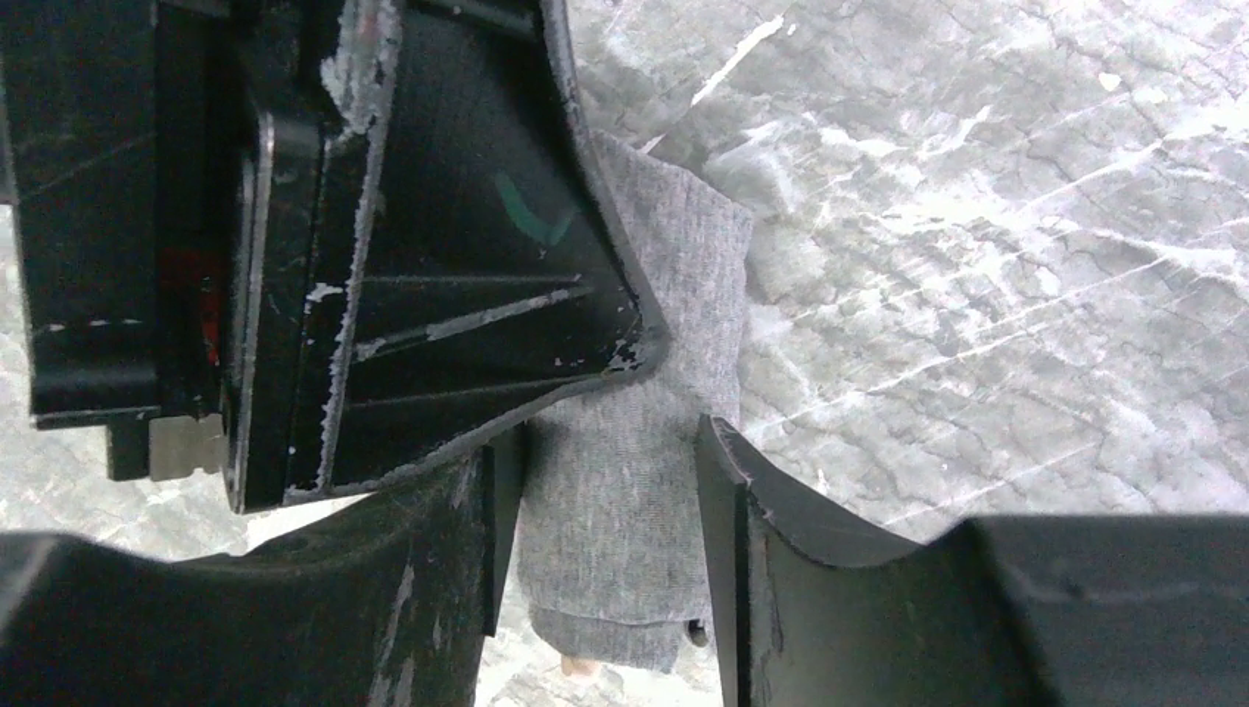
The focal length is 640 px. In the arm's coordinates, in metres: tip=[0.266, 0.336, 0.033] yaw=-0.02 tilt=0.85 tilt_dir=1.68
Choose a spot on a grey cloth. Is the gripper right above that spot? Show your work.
Grey cloth: at (609, 533)
Where the gripper would land: (611, 430)
Error right in the picture ~ -0.001 m
Error up in the picture ~ -0.023 m
Picture right, in the arm's axes = (cos(yaw), sin(yaw)) = (cos(-0.02), sin(-0.02)) = (1.000, -0.020)
Picture up, in the arm's axes = (-sin(yaw), cos(yaw)) = (0.020, 1.000)
Move = error right * picture right + error up * picture up = -0.001 * (1.000, -0.020) + (-0.023) * (0.020, 1.000) = (-0.001, -0.023) m
Target = tip + move = (0.266, 0.336) + (-0.001, -0.023) = (0.265, 0.313) m
Distance to move = sqrt((-0.001)**2 + (-0.023)**2) = 0.023 m
Lined up (within 0.02 m)? 0.023 >= 0.02, so no
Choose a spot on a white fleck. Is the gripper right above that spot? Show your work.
White fleck: at (760, 30)
Where the gripper would land: (611, 430)
Error right in the picture ~ 0.034 m
Error up in the picture ~ 0.100 m
Picture right, in the arm's axes = (cos(yaw), sin(yaw)) = (cos(-0.02), sin(-0.02)) = (1.000, -0.020)
Picture up, in the arm's axes = (-sin(yaw), cos(yaw)) = (0.020, 1.000)
Move = error right * picture right + error up * picture up = 0.034 * (1.000, -0.020) + 0.100 * (0.020, 1.000) = (0.036, 0.099) m
Target = tip + move = (0.266, 0.336) + (0.036, 0.099) = (0.302, 0.435) m
Distance to move = sqrt(0.036**2 + 0.099**2) = 0.105 m
Lined up (within 0.02 m)? 0.105 >= 0.02, so no
